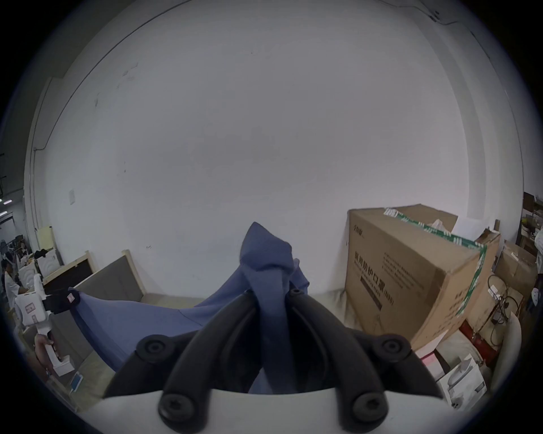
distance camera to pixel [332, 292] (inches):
34.3
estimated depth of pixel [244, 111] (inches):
26.6
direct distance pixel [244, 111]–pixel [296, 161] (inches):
14.4
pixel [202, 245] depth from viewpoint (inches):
33.4
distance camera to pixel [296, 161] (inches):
28.8
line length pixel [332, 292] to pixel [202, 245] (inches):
32.3
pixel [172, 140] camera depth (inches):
28.1
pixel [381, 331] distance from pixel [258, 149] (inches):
37.9
